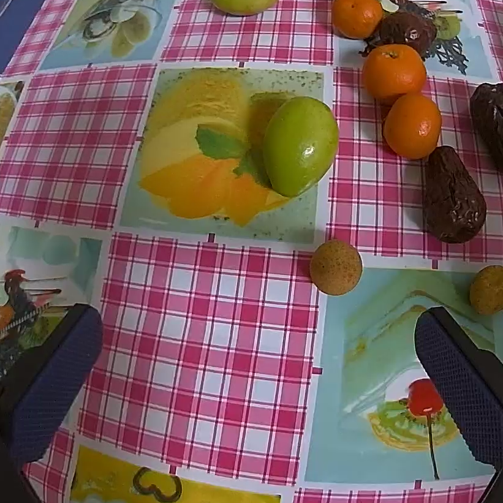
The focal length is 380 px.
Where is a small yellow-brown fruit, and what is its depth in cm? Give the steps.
Position in the image: (336, 261)
Opposite edges: (323, 292), (347, 243)
Span in the image = sqrt((347 - 323)**2 + (292 - 243)**2) = 55 px
Real span ~ 2.6 cm
Depth = focal length * real span / span in the image = 380 * 2.6 / 55 = 18.0 cm
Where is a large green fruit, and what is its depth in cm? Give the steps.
Position in the image: (302, 132)
Opposite edges: (278, 192), (319, 100)
Span in the image = sqrt((319 - 278)**2 + (192 - 100)**2) = 101 px
Real span ~ 5.1 cm
Depth = focal length * real span / span in the image = 380 * 5.1 / 101 = 19.2 cm
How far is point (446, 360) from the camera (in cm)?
8.4
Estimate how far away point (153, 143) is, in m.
0.23
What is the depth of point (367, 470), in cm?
14.2
